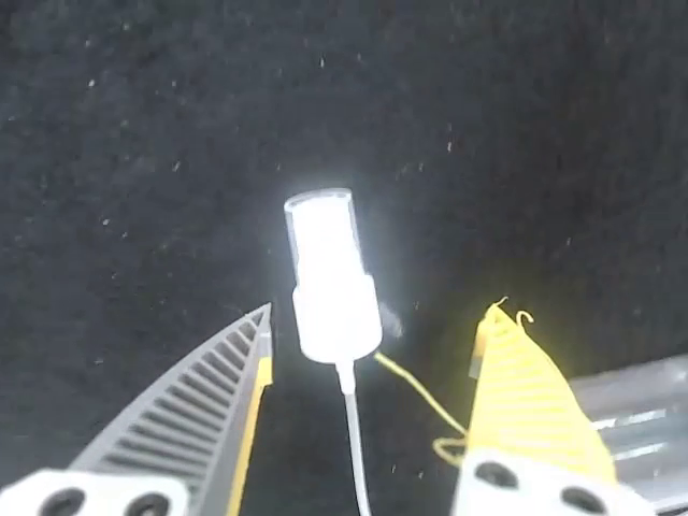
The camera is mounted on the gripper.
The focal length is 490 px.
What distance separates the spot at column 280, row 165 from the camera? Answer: That's 5.2 inches.
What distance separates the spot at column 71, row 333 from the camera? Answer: That's 5.8 inches.
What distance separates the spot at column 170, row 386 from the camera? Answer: That's 3.9 inches.
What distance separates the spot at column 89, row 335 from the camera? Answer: That's 5.8 inches.
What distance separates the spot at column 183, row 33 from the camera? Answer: That's 4.6 inches.
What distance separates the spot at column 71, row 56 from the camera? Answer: That's 4.6 inches.
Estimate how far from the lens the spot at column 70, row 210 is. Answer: I'd say 5.2 inches.
